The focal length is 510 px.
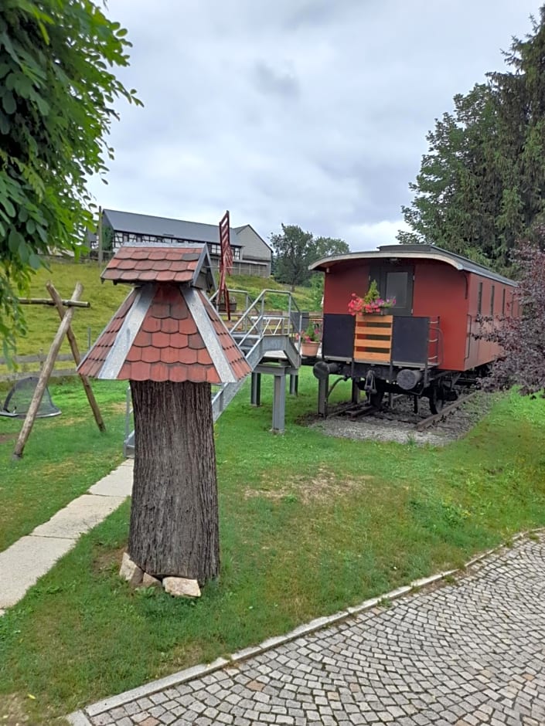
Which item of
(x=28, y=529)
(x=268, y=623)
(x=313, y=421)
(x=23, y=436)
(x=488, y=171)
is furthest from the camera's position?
(x=488, y=171)

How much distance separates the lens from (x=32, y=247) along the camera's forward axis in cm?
311

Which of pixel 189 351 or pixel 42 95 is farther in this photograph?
pixel 189 351

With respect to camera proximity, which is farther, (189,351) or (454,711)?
(189,351)

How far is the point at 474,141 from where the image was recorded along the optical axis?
26.1m

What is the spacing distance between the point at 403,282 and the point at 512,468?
4716 millimetres

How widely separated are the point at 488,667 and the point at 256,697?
5.14 feet

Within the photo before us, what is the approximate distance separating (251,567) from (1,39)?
155 inches

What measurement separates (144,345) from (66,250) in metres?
0.85

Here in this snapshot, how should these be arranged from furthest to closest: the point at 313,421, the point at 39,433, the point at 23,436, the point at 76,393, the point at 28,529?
1. the point at 76,393
2. the point at 313,421
3. the point at 39,433
4. the point at 23,436
5. the point at 28,529

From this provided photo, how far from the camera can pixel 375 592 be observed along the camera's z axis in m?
4.18

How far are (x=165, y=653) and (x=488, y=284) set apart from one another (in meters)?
11.4

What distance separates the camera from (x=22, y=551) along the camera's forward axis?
4457mm

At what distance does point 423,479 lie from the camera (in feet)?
22.6

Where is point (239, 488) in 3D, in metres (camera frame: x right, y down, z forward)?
(-0.40, 1.52, 6.14)

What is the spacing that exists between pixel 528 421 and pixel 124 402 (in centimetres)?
965

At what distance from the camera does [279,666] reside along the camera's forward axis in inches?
126

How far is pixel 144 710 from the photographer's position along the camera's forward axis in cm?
273

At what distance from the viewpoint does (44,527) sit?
5.00m

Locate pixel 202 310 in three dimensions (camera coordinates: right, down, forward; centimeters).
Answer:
(-52, -40, 382)

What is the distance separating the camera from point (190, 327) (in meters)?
3.72

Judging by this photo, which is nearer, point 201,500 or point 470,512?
point 201,500

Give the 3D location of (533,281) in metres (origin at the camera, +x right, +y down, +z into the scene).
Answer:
(4.02, -1.26, 7.82)
